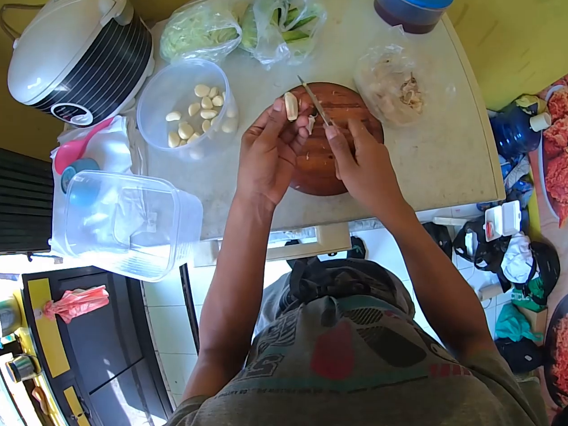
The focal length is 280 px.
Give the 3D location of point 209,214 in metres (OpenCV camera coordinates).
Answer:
(-0.124, 0.001, 0.449)

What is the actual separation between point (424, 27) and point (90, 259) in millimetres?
874

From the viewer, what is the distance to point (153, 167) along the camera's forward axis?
1.495 ft

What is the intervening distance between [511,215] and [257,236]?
1.456m

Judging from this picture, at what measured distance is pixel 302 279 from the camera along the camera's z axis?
18.05 inches

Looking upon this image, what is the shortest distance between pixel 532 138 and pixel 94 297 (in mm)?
2171

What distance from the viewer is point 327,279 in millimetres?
451

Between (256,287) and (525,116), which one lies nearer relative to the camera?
(256,287)

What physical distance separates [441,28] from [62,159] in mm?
878

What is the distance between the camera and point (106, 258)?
1.644 ft

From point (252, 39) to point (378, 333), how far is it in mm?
468

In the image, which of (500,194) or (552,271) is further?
(552,271)

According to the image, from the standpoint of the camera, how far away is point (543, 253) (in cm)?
96.6

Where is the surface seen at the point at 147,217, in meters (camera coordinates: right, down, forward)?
(-0.246, 0.007, 0.454)

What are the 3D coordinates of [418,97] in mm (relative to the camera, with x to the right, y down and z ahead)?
(234, -208, 417)

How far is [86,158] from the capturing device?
1.572 ft

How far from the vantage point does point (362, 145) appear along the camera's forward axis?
1.011 ft

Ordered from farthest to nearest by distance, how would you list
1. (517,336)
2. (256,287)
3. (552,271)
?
(517,336)
(552,271)
(256,287)

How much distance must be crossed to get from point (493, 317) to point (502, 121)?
1.145m

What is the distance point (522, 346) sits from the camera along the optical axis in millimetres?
979

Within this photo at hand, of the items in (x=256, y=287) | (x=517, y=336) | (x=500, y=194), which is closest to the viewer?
(x=256, y=287)

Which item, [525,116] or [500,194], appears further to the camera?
[525,116]

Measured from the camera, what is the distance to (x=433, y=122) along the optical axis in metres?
0.417
